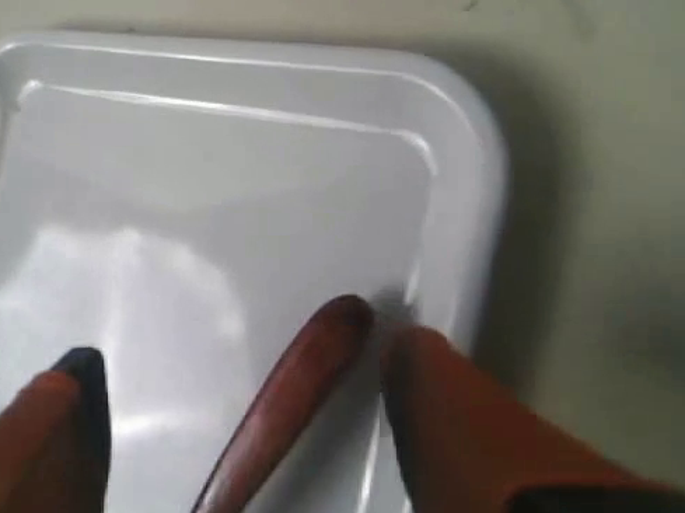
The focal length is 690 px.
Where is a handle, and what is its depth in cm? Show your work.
Pixel: (279, 425)
Endpoints: (242, 420), (287, 454)
Size in the image = sqrt((287 - 242)^2 + (454 - 420)^2) = 56 px
Physical size ≈ 1.3 cm
Distance from the camera = focal length * physical size / size in the image = 690 * 1.3 / 56 = 16.0 cm
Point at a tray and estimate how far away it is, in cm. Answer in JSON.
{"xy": [189, 180], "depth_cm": 19.5}
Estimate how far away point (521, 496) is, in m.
0.070
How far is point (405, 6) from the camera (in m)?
0.165
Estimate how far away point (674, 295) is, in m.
0.130
